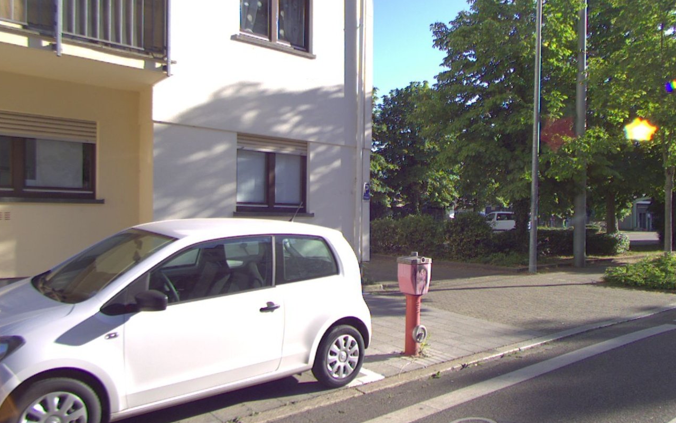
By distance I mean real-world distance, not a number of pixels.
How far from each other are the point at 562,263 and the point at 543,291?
4.94 m

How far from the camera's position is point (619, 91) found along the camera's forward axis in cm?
1387

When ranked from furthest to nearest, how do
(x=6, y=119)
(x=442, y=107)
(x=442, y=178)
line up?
1. (x=442, y=178)
2. (x=442, y=107)
3. (x=6, y=119)

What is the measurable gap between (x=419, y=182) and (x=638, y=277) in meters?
27.7

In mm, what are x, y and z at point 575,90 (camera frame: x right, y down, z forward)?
(7008, -3428, 15570)

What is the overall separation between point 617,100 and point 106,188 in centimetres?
1589

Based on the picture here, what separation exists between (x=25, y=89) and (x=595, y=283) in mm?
11547

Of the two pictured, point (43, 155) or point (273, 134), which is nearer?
point (43, 155)

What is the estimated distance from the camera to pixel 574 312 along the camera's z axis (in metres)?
8.75

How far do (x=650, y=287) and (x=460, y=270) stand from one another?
429cm

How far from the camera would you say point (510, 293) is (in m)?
10.3

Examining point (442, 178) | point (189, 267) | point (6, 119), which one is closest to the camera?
point (189, 267)

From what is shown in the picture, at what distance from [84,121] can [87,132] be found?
155 mm

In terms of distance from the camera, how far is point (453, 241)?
1576cm

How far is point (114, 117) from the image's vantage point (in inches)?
305

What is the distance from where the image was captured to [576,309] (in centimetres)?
898

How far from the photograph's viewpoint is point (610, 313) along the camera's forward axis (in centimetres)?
875

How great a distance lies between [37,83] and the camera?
710cm

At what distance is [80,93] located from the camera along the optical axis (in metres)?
7.44

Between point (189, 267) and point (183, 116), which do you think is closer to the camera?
point (189, 267)

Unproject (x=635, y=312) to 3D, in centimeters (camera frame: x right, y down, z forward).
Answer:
(508, 165, 899)

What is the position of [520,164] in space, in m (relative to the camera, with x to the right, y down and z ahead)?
(5.29, -1.29, 15.23)

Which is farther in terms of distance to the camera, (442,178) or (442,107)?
(442,178)
